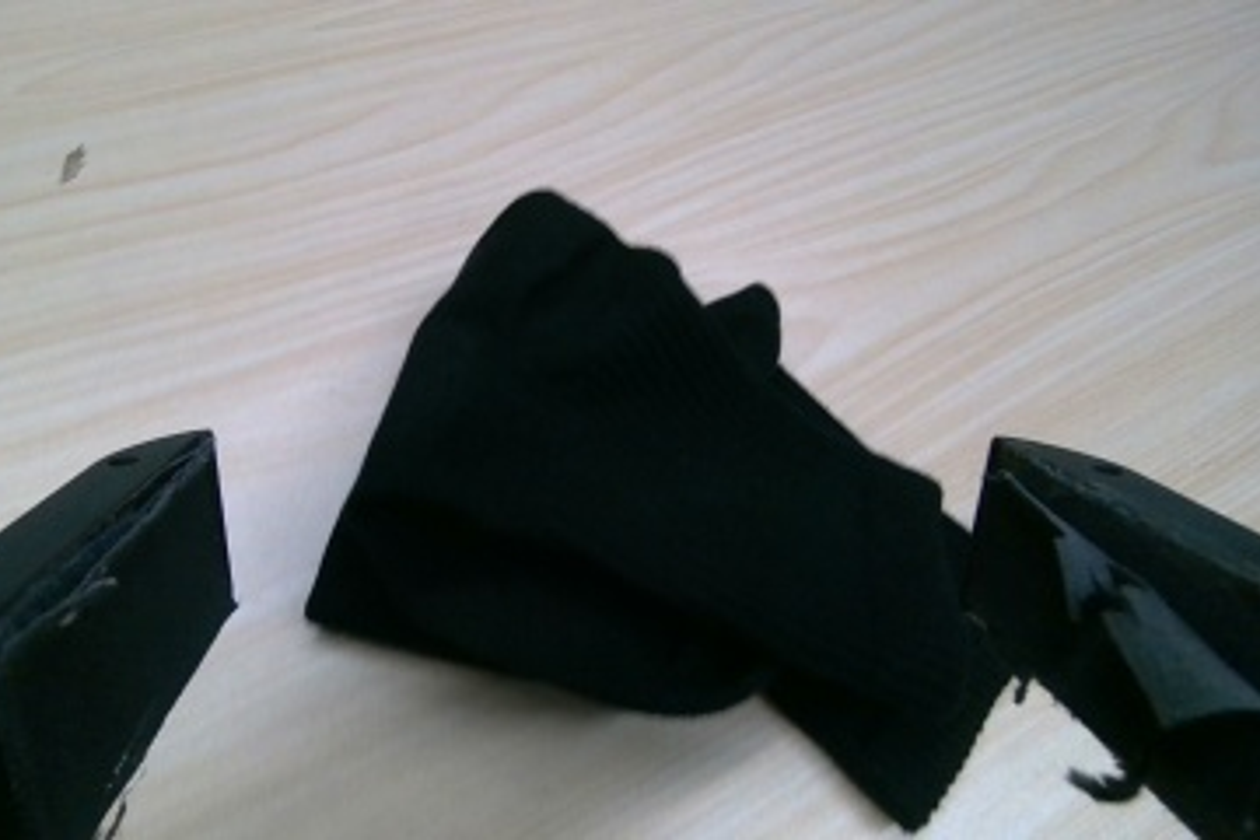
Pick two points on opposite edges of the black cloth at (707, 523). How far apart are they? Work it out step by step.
Physical span ≈ 14.9 cm
Opposite edges: (396, 392), (973, 635)
Span in pixels = sqrt((973 - 396)^2 + (635 - 392)^2) = 626 px
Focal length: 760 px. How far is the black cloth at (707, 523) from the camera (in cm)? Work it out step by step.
Distance = focal length * physical span / span in pixels = 760 * 14.9 / 626 = 18.1 cm
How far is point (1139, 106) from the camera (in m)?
0.314
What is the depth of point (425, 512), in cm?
16.9
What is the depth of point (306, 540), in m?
0.182
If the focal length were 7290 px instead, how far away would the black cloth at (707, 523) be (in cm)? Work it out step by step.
Distance = focal length * physical span / span in pixels = 7290 * 14.9 / 626 = 173.5 cm
